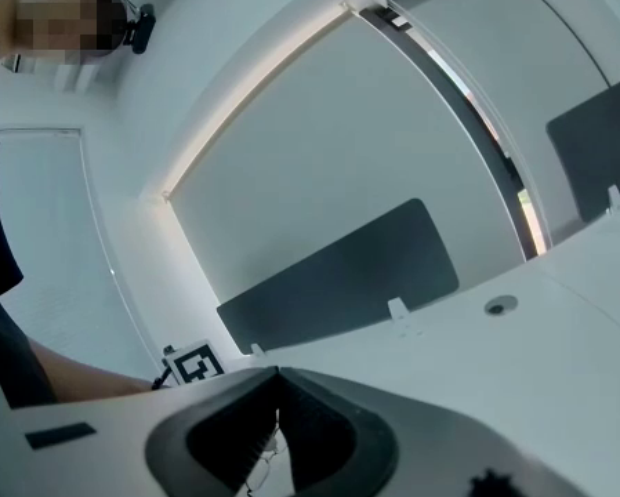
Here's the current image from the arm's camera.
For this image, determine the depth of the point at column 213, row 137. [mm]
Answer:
Approximately 876 mm.
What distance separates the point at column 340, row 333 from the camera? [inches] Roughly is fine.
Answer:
Approximately 23 in.
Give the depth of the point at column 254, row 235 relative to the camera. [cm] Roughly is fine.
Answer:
Approximately 88 cm.
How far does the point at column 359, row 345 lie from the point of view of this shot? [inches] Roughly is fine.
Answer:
Approximately 19 in.
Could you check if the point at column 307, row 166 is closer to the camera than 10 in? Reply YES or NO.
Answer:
NO.
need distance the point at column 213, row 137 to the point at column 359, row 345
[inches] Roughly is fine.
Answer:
Approximately 41 in.
